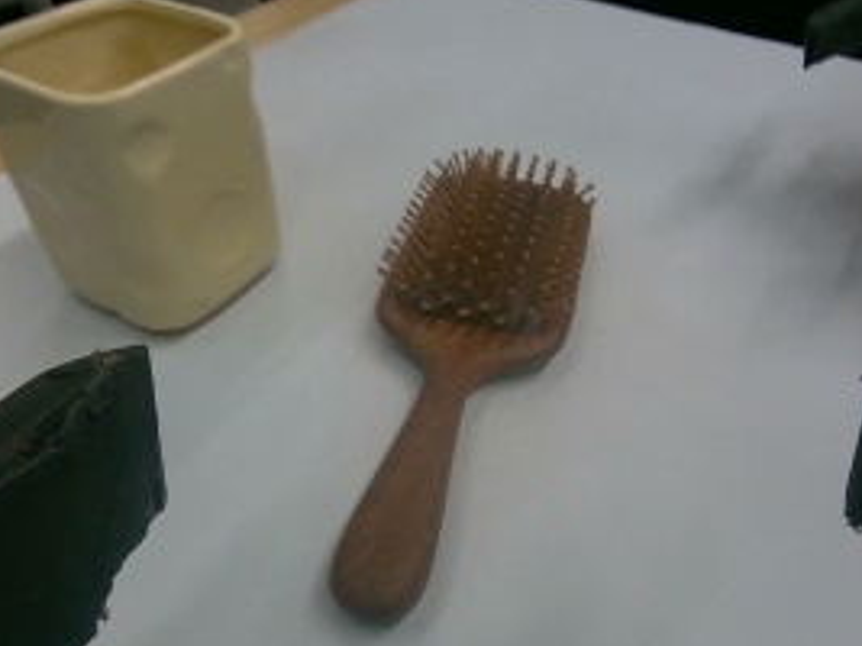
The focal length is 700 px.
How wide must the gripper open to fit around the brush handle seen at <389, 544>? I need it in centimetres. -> Something like 2.6 centimetres.
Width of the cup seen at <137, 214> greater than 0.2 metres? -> No
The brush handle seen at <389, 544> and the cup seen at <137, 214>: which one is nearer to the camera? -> The brush handle, I think.
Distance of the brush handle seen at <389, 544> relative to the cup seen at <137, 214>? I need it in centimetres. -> 15.1 centimetres
